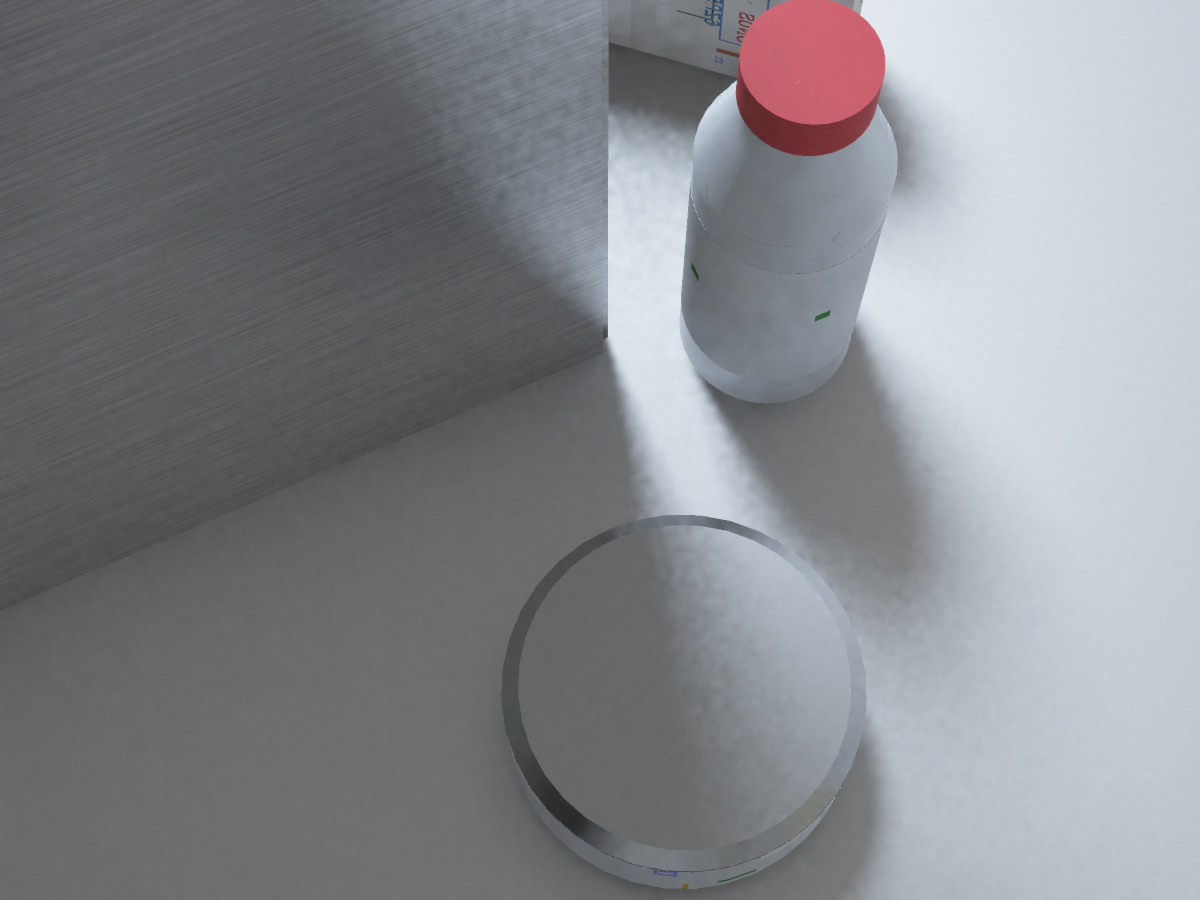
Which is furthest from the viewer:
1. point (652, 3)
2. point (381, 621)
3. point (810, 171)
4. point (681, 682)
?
point (652, 3)

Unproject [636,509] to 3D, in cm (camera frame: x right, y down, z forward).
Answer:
(0.9, 1.5, 51.2)

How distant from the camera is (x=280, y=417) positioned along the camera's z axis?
475 mm

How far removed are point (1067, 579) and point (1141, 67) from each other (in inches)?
6.04

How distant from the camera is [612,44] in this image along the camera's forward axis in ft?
1.841

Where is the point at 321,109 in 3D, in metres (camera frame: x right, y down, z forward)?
(-0.051, -0.062, 0.364)

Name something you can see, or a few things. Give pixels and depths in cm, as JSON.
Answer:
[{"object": "can", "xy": [682, 700], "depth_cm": 45.8}]

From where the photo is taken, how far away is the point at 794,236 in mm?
435

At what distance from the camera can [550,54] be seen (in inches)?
15.06

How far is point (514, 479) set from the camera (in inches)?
20.28

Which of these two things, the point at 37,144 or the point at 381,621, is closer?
the point at 37,144

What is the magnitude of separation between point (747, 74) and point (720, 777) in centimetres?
15.8

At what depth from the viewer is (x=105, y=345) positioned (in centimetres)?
40.7

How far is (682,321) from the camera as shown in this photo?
0.519 m

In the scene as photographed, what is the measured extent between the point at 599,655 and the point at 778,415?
9.4 centimetres

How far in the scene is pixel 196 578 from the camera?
50.6 centimetres

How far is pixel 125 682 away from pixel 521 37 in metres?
0.210

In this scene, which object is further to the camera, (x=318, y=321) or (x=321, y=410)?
(x=321, y=410)
